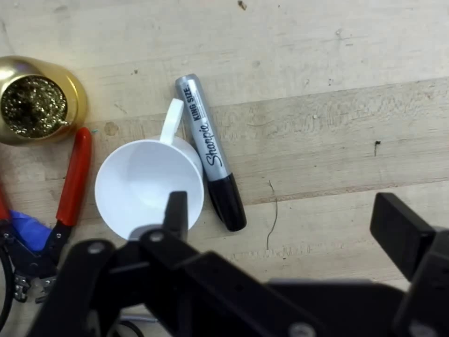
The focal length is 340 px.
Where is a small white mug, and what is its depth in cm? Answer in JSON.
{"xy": [139, 172], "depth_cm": 29.7}
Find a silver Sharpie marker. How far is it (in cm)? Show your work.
Position in the image: (207, 140)
Endpoints: (183, 75), (237, 230)
Span in pixels = √((237 − 183)² + (230 − 75)²) = 164 px
Physical span ≈ 13.8 cm
Depth = focal length × physical span / span in pixels = 340 × 13.8 / 164 = 28.6 cm
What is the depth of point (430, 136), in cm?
30.5
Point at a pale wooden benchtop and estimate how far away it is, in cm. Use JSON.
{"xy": [360, 47], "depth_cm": 29.1}
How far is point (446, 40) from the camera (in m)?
0.290
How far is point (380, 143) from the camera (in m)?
0.306
